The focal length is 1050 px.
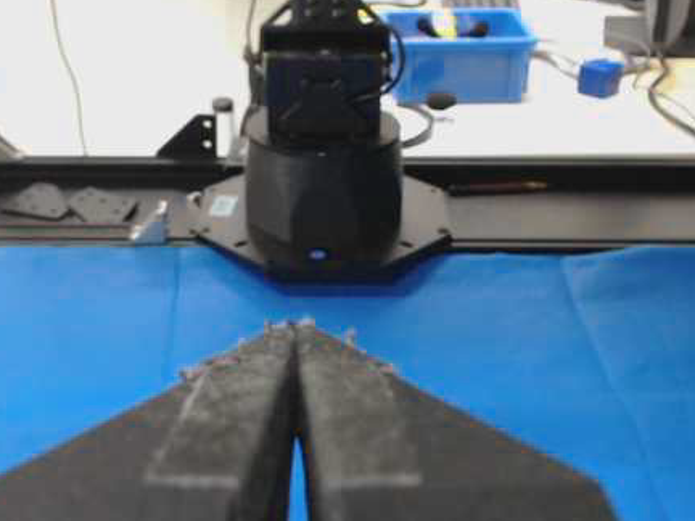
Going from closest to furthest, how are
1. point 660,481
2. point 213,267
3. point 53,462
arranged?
point 53,462
point 660,481
point 213,267

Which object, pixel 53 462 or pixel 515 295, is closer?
pixel 53 462

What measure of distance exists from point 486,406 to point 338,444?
1.808 ft

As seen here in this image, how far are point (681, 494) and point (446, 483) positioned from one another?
0.531 meters

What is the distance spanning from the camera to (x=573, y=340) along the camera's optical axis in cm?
70.9

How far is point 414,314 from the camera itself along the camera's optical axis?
729 mm

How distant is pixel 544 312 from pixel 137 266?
0.300 m

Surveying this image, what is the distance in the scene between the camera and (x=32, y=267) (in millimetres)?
772

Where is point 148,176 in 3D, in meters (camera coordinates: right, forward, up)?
(-0.172, 0.904, 0.073)

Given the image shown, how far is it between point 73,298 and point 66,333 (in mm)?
47

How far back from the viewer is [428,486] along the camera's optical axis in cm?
8.8

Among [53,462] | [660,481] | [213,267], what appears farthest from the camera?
[213,267]

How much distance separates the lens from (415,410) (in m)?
0.110

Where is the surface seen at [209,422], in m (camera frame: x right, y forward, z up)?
(-0.014, 0.107, -0.017)

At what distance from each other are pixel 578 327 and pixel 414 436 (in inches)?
25.23

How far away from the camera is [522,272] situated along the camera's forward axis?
2.582 feet

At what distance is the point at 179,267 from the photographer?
0.779 meters

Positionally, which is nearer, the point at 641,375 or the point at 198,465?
the point at 198,465

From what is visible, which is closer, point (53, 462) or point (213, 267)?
point (53, 462)

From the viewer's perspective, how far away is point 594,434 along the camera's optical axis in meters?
0.620

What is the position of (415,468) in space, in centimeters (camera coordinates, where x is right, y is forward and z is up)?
(0.6, 9.2, -1.9)

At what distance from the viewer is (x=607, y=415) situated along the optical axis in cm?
63.9

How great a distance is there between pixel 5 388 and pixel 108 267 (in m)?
0.160
